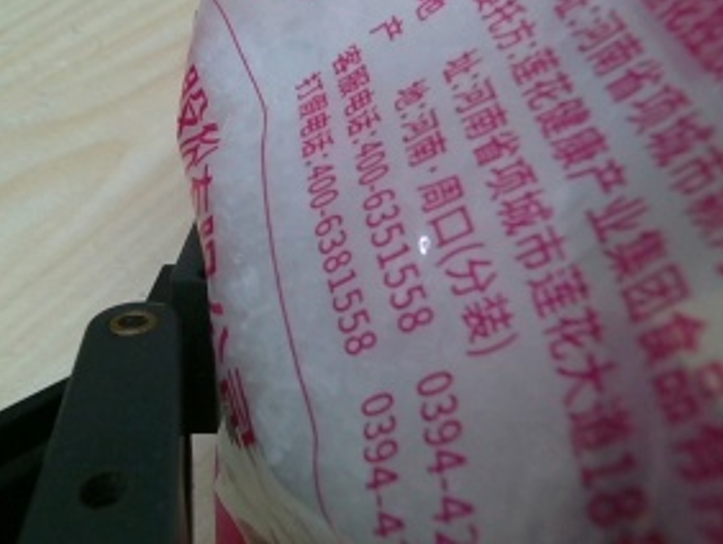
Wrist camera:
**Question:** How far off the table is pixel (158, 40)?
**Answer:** 0.0 cm.

